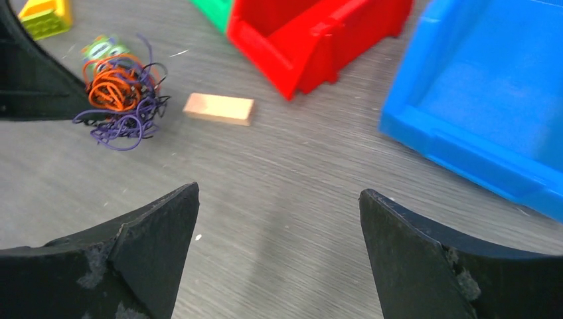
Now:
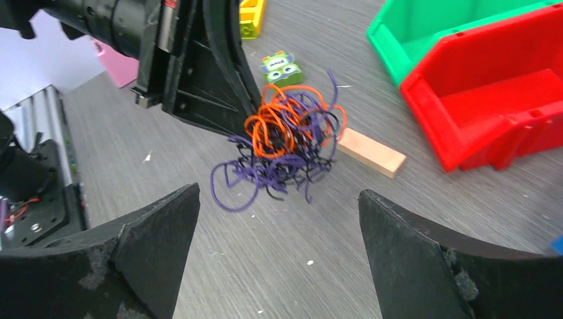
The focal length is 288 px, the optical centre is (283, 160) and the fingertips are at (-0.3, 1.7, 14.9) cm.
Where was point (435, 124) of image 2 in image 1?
[263, 59]
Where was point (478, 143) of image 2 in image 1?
[300, 64]
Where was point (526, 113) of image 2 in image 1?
[321, 23]
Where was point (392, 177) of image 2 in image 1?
[248, 124]
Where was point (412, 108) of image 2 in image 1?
[241, 51]
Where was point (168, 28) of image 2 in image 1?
out of view
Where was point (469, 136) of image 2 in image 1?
[293, 61]
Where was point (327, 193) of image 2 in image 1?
[195, 164]
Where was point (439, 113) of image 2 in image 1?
[264, 48]
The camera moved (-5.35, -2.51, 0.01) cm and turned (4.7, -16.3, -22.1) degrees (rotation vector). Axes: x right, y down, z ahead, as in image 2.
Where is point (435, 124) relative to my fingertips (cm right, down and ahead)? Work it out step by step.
Same point in image 1: (263, 59)
Lens distortion: small
With the camera's turn undone = (263, 59) rotated by (-4.7, 16.3, 22.1) degrees = (379, 97)
Shift in x = 379 − 435 = -56 px
Pixels from centre = 379 − 283 = 96 px
Depth = (focal length × move right − pixels from centre × move ahead) ÷ shift = (288 × (-5.35) − 96 × 0.01) ÷ (-56) = (-1540.8 − 0.96) ÷ (-56) = -1541.76 ÷ (-56) = 27.5 cm
Right of the camera ≈ 14.7 cm
Down from the camera ≈ -3.5 cm
From the fingertips = (right, down, depth) − fingertips = (14.7, -3.5, 27.5) − (-0.3, 1.7, 14.9) = (15.0, -5.2, 12.6) cm
Would closing now pinch that exact spot? no
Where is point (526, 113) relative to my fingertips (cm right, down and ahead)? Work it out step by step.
Same point in image 1: (321, 23)
Lens distortion: small
With the camera's turn undone = (321, 23) rotated by (-4.7, 16.3, 22.1) degrees = (455, 80)
Shift in x = 455 − 526 = -71 px
Pixels from centre = 455 − 283 = 172 px
Depth = (focal length × move right − pixels from centre × move ahead) ÷ shift = (288 × (-5.35) − 172 × 0.01) ÷ (-71) = (-1540.8 − 1.72) ÷ (-71) = -1542.52 ÷ (-71) = 21.7 cm
Right of the camera ≈ 18.6 cm
Down from the camera ≈ -3.6 cm
From the fingertips = (right, down, depth) − fingertips = (18.6, -3.6, 21.7) − (-0.3, 1.7, 14.9) = (18.9, -5.3, 6.8) cm
Would closing now pinch that exact spot? no
